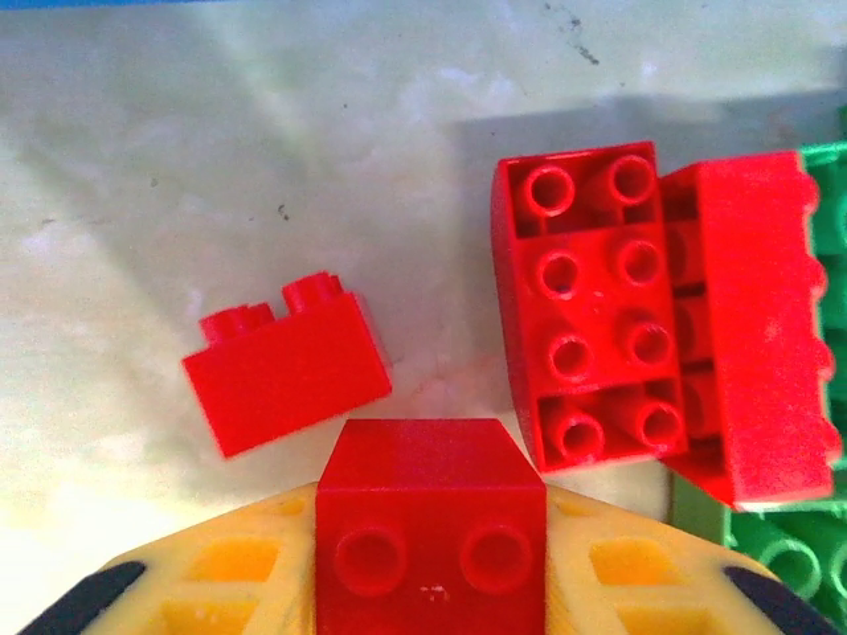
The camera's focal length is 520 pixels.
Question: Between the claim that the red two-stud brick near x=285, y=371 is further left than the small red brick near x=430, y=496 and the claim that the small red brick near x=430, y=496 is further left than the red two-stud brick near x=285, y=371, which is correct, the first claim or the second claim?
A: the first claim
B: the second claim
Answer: A

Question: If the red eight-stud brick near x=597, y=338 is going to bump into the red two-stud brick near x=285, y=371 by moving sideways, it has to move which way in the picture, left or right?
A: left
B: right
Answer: A

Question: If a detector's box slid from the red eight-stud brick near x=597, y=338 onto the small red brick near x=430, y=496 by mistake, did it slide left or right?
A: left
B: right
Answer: A

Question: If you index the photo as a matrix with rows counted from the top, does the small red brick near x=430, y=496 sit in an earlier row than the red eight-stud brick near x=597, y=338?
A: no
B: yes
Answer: A

